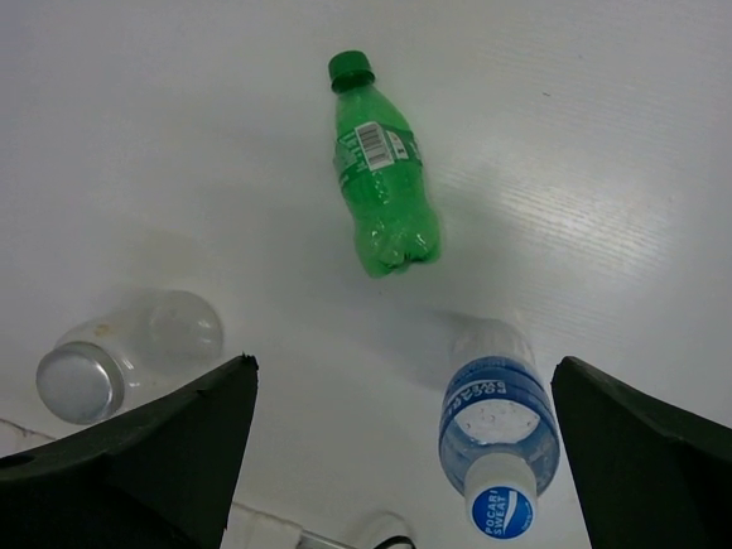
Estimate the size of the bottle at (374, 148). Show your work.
Real size: about 15.9 cm
Endpoints: (350, 50), (405, 269)
Apparent size = sqrt((405 - 350)^2 + (269 - 50)^2) = 226 px
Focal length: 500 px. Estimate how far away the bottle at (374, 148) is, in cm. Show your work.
Distance = focal length * real size / apparent size = 500 * 15.9 / 226 = 35.2 cm
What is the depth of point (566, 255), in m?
0.380
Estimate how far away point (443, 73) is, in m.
0.364
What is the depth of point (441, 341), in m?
0.406
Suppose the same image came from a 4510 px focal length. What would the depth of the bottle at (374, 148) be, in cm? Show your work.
Distance = focal length * real size / apparent size = 4510 * 15.9 / 226 = 317.3 cm
